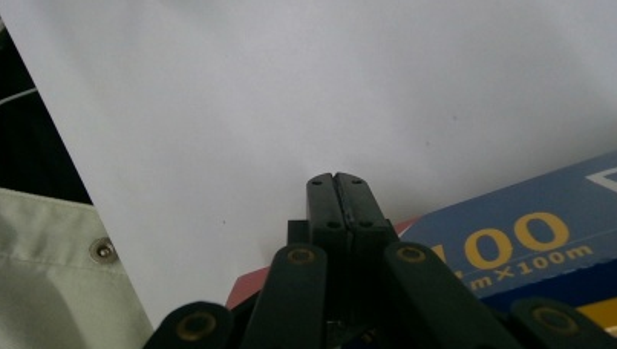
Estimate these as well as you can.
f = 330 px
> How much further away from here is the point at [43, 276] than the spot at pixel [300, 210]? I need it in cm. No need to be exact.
5
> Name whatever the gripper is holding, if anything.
Nothing visible
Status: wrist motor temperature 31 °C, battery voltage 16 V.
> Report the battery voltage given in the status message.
The battery voltage is 16 V.
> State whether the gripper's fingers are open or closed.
The gripper's fingers are closed together.
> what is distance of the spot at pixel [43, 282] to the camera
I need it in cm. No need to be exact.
19
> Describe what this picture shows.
A black two-fingered gripper is over a plain white surface, with a blue, red and yellow printed box at the lower right and pale fabric with a metal snap at the left.
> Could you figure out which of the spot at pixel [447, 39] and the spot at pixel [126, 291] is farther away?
spot at pixel [126, 291]
